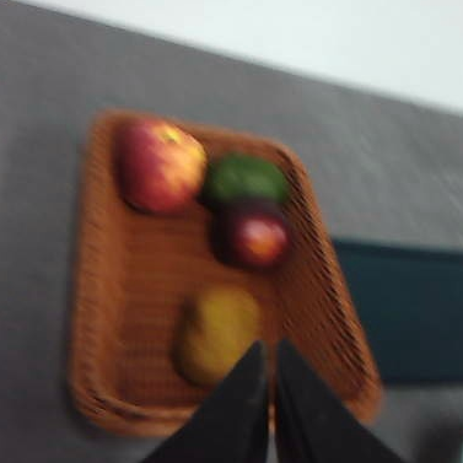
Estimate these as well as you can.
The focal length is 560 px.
> Is the dark red fruit seen at <253, 236> the wrong answer to 'which is more to the left in this image, the dark red fruit seen at <253, 236> or the apple?'
yes
> Would the right arm have the shorter reach to the apple, if arms stood at the photo's left and right edges?
no
> Would the wicker basket seen at <117, 334> get closer to the centre if the camera's view shifted left?
yes
